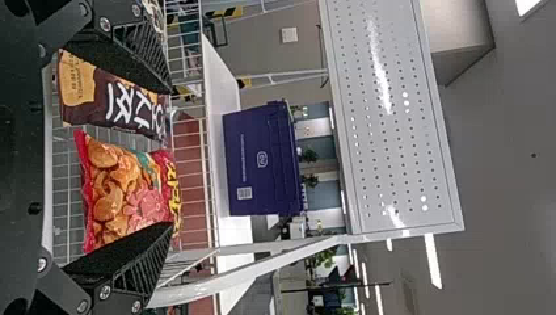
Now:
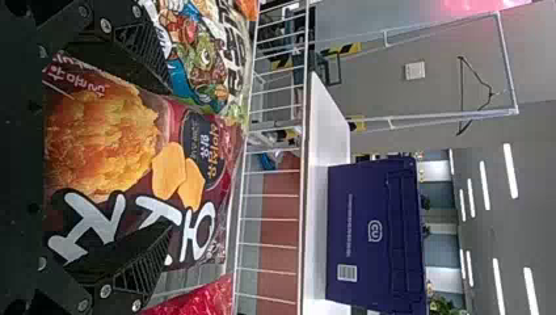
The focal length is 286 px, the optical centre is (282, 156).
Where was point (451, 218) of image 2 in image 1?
[333, 166]
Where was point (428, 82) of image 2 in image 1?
[300, 45]
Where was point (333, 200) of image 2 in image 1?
[229, 141]
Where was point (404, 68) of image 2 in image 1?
[280, 33]
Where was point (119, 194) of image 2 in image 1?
[127, 86]
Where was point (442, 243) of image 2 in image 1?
[327, 188]
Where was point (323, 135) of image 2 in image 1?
[215, 89]
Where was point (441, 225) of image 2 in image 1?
[326, 173]
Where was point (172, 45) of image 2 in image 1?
hidden
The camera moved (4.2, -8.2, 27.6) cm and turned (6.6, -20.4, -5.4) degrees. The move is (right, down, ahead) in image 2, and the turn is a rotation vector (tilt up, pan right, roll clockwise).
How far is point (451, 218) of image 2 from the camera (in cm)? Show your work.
Match in image 1: (333, 166)
Lens distortion: small
Without the rotation = (333, 166) rotated by (-6.6, 20.4, 5.4) degrees = (449, 214)
Parallax in y = 214 − 218 = -4 px, too small to triangulate
Depth by eye ≈ 887.6 cm
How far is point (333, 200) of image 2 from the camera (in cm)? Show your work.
Match in image 1: (229, 141)
Lens distortion: small
Without the rotation = (229, 141) rotated by (-6.6, 20.4, 5.4) degrees = (332, 174)
Parallax in y = 174 − 200 = -26 px
Pixels from centre = 174 − 156 = 18 px
Depth = (focal length × move down − pixels from centre × move ahead) ÷ parallax = (286 × (-8.2) − 18 × 27.6) ÷ (-26) = (-2345.2 − 496.8) ÷ (-26) = -2842 ÷ (-26) = 109.3 cm
